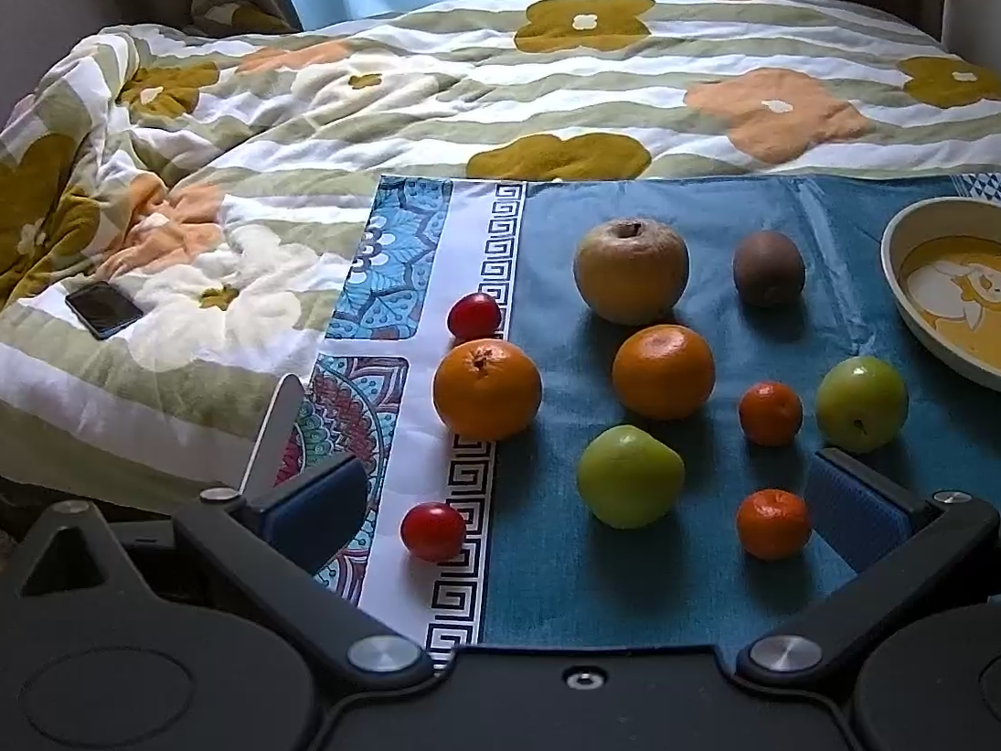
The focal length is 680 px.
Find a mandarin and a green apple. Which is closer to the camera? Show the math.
Mandarin: at (487, 385), depth ≈ 35.5 cm
Green apple: at (630, 476), depth ≈ 31.5 cm
Compare the depths: 31.5 < 35.5
Closer to the camera: green apple
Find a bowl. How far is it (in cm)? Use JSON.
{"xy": [919, 224], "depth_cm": 47.4}
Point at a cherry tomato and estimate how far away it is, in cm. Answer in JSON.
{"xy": [431, 530], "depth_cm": 31.6}
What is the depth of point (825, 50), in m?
1.15
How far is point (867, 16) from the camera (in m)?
1.31
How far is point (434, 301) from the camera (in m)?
0.46
